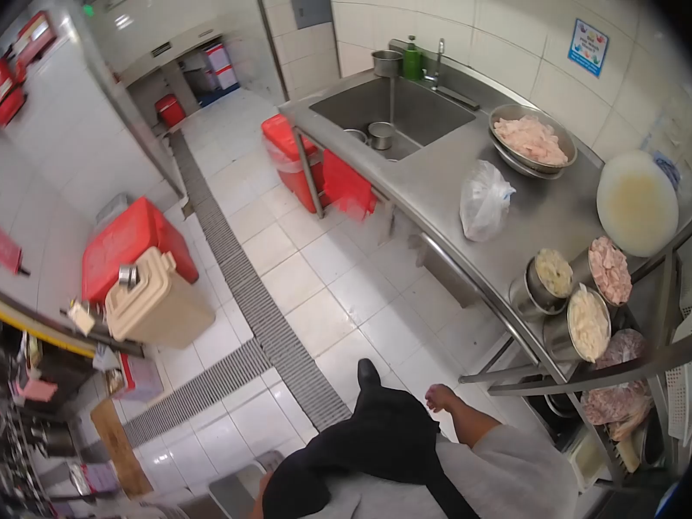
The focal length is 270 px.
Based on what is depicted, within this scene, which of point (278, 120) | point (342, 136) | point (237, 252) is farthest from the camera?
point (237, 252)

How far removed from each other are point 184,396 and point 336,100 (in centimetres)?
207.2

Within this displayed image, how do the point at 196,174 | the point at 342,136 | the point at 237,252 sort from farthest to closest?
the point at 196,174 → the point at 237,252 → the point at 342,136

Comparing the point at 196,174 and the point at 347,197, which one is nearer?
the point at 347,197

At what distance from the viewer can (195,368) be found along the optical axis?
1284mm

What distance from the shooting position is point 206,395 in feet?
3.962

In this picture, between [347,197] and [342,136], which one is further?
[347,197]

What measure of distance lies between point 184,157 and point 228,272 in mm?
1488

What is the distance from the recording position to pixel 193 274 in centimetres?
141.0

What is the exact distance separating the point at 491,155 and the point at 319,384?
125.5cm

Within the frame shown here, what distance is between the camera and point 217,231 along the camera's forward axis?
170.9cm

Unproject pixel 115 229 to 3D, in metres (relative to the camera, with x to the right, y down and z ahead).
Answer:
(-1.385, -0.197, 1.149)

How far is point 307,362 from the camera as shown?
130.0 cm

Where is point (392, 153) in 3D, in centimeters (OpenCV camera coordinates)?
(24.2, -54.4, 127.5)

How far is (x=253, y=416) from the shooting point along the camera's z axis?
116.5 cm

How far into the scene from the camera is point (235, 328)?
1391 mm

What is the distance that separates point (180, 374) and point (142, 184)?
1.324 metres

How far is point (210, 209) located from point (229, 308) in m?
0.838

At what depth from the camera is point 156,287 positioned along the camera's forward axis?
0.941 meters

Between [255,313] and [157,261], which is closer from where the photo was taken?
[157,261]

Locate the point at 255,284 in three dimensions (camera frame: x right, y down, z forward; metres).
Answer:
(-0.538, 0.149, 1.525)

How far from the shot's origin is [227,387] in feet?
4.092

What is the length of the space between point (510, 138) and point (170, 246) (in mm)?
1659
